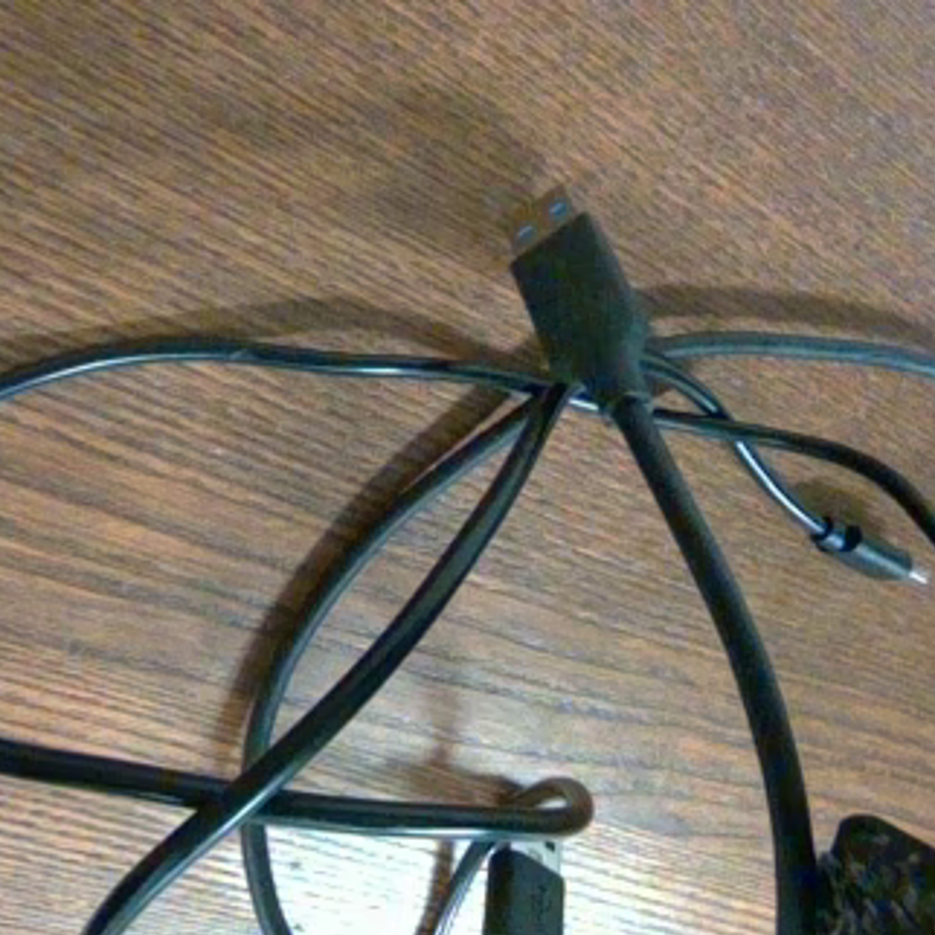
- left or right from the gripper to the small plug located at 524,916: right
- Up/down (gripper camera) from the gripper's centerline to the small plug located at 524,916: down
- the small plug located at 524,916 z distance from camera: 17.3cm
